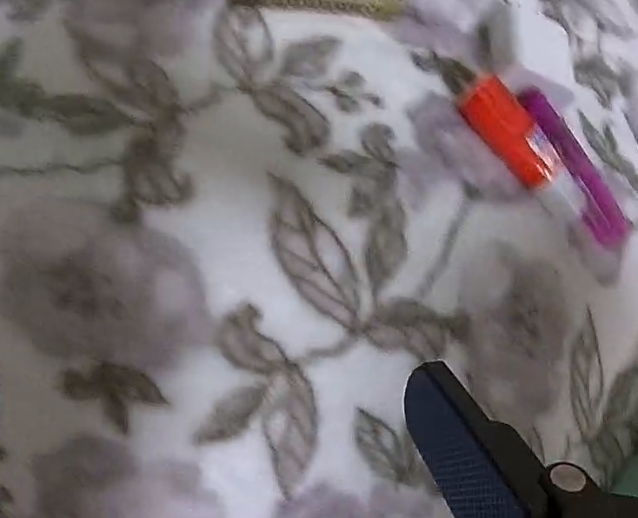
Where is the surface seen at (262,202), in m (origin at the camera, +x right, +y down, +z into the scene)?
(-0.020, -0.020, 0.192)

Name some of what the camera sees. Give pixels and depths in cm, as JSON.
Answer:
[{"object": "floral tablecloth", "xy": [111, 188], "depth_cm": 17.6}, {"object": "orange-red tube", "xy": [506, 134], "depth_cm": 21.7}, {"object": "purple tube", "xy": [575, 166], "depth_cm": 23.0}]

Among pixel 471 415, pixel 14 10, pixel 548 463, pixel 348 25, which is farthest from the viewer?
pixel 348 25

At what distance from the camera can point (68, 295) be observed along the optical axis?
0.534 ft

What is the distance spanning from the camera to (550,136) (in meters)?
0.229

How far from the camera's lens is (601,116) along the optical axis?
26.7 cm

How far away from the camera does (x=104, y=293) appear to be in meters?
0.167

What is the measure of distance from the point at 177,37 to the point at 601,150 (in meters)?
0.225

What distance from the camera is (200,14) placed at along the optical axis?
20.4 centimetres

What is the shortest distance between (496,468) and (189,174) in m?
0.145

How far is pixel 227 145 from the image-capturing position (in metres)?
0.193

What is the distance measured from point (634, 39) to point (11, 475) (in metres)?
0.421

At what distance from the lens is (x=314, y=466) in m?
0.176

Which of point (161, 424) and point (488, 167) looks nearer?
point (161, 424)

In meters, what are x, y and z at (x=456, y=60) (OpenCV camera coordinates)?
(0.070, -0.093, 0.241)

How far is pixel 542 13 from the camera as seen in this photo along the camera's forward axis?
273 millimetres

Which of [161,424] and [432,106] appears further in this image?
[432,106]

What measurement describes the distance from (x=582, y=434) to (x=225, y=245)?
18.0cm
